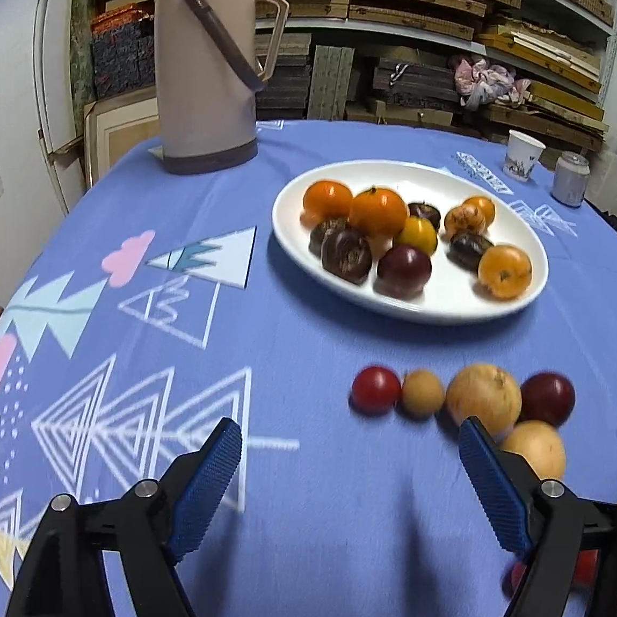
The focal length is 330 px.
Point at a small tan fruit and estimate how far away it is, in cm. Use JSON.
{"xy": [421, 392], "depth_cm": 17.7}
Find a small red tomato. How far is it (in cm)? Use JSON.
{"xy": [376, 389], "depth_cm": 17.9}
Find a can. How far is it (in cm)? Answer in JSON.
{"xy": [570, 180], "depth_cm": 43.6}
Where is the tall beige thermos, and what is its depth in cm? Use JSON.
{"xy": [207, 71], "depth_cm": 29.6}
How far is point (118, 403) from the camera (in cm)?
17.1
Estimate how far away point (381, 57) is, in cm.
103.4
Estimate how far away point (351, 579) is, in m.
0.127
